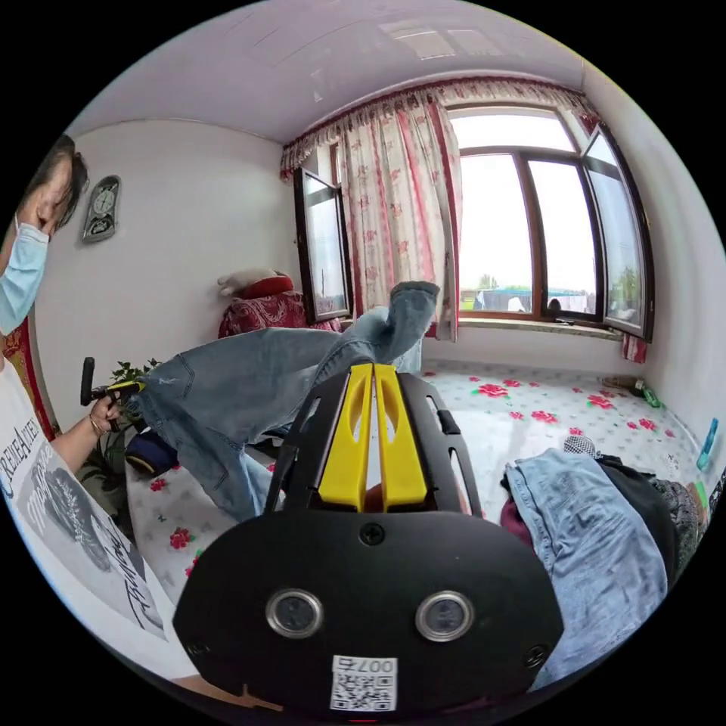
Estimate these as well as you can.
Depth to pixel [376, 282], please. [m] Answer: It's about 1.86 meters away.
How far is pixel [426, 360] from pixel [315, 315], in m? Answer: It comes to 1.02 meters.
depth of pixel [315, 315]
[m] Answer: About 1.74 meters.
I'd like to know the distance between pixel [541, 466] and pixel [376, 282]. [m] Answer: Around 1.81 meters.
Okay, pixel [352, 238] versus pixel [469, 224]: which one's closer to the camera? Answer: The closer one is pixel [469, 224].
